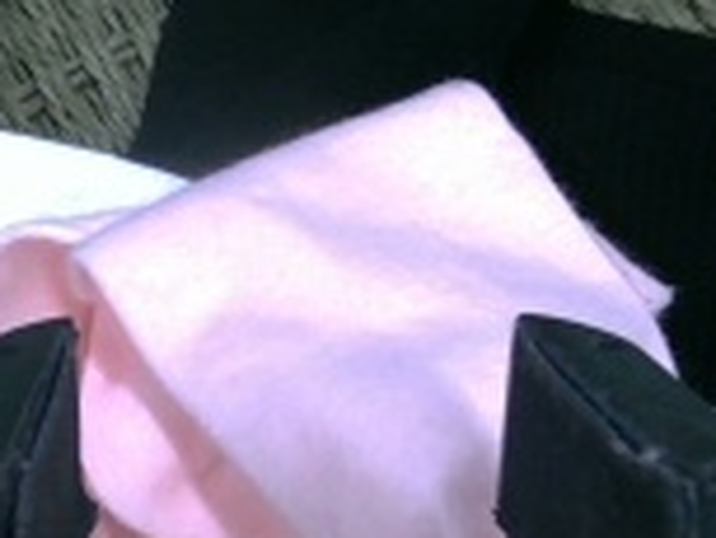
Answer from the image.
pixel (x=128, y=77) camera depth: 20.8 centimetres
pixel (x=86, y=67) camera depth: 20.7 centimetres
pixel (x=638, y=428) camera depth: 8.1 centimetres
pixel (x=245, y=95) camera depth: 19.7 centimetres
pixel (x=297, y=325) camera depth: 12.2 centimetres
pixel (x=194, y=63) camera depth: 20.5 centimetres
